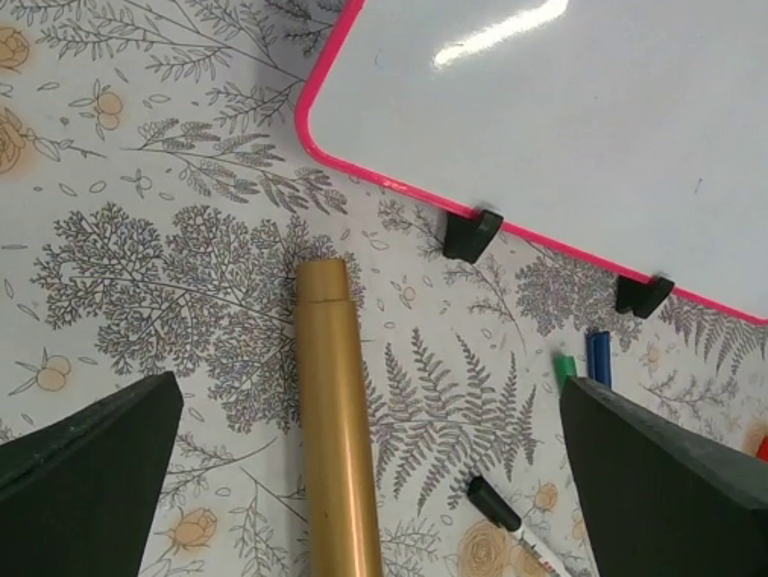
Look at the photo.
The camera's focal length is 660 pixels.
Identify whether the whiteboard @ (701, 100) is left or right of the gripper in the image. right
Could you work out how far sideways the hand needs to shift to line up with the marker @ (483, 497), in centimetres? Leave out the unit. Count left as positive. -6.3
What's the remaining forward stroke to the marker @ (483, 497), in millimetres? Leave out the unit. 74
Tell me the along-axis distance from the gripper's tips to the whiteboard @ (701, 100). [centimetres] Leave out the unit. 21.4
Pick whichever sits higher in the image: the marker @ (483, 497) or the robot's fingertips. the robot's fingertips
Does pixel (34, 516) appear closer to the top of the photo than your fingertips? no
